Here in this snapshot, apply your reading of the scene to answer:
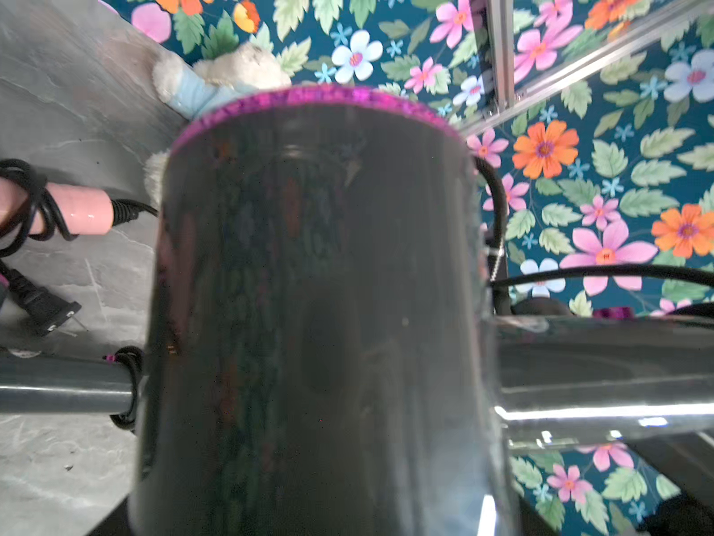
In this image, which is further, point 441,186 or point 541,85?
point 541,85

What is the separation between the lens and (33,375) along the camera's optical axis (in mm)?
155

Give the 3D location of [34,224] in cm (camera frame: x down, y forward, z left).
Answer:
(-2.7, 17.7, 21.2)

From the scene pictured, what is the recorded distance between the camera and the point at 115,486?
0.665 ft

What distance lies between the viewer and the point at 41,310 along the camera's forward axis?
0.189 meters

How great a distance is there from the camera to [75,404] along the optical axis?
0.557 feet

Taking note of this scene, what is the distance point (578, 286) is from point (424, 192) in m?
0.723

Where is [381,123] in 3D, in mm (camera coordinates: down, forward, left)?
(-27, 61, -5)

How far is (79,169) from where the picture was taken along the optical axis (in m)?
0.241

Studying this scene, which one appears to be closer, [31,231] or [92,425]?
[31,231]

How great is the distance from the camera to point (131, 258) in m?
0.258

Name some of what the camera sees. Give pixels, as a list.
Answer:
- hair dryer (309,302)

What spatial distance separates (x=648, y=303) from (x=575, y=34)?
1.572ft

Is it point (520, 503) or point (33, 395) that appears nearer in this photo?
point (520, 503)

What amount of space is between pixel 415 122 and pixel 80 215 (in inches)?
10.01

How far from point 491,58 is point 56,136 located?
2.268 feet

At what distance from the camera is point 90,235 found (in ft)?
0.768

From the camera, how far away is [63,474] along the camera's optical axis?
0.180m
